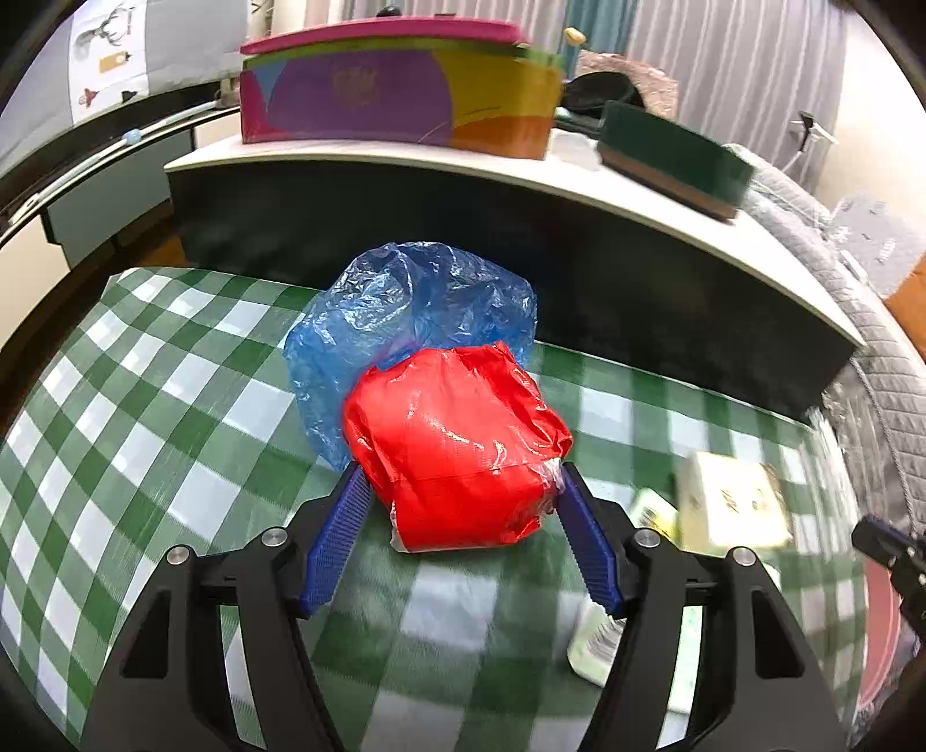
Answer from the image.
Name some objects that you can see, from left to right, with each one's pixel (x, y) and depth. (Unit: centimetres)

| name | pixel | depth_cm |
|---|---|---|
| blue plastic bag | [394, 301] | 12.3 |
| white green packet | [591, 651] | 9.8 |

